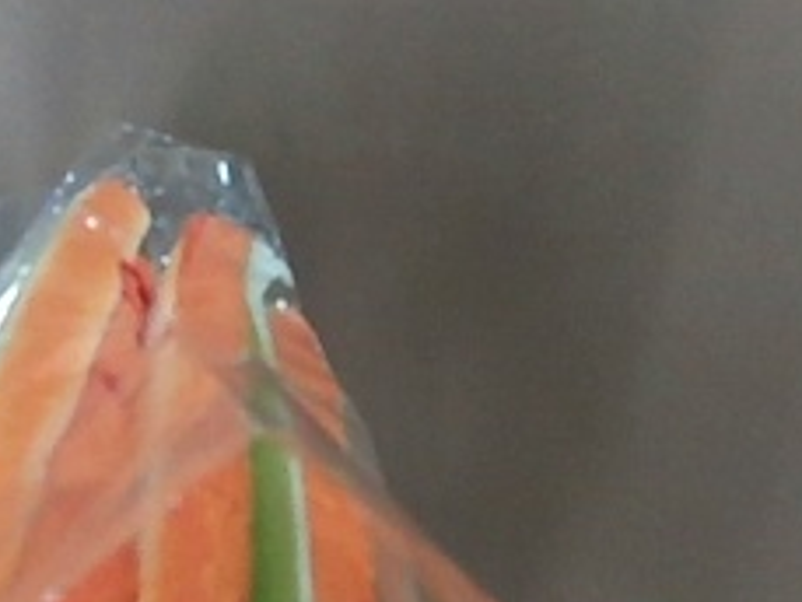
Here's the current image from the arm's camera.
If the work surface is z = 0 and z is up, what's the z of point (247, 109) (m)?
Its height is 0.000 m.
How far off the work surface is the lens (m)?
The camera is at 0.354 m.
